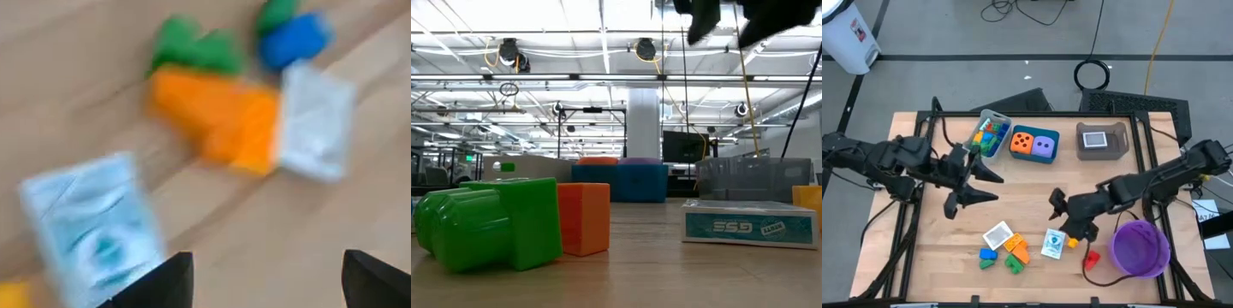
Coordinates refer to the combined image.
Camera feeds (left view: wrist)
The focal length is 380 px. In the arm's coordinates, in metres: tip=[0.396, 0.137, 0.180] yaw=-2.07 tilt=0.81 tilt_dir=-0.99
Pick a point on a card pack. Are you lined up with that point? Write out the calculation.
Card pack: pixel (92, 241)
Where the gripper would land if it went straight down: (133, 301)
Gap right in the image: about -0.033 m
Gap up in the image: about 0.033 m
Image right, in the arm's axes = (cos(yaw), sin(yaw)) = (cos(-2.07), sin(-2.07)) = (-0.479, -0.878)
Image up, in the arm's axes = (-sin(yaw), cos(yaw)) = (0.878, -0.479)
Move = gap right * image right + gap up * image up = -0.033 * (-0.479, -0.878) + 0.033 * (0.878, -0.479) = (0.045, 0.013) m
Target = tip + move = (0.396, 0.137) + (0.045, 0.013) = (0.441, 0.150) m
Length of the move = sqrt(0.045^2 + 0.013^2) = 0.047 m
Lined up (within 0.02 m)? 0.047 >= 0.02, so no
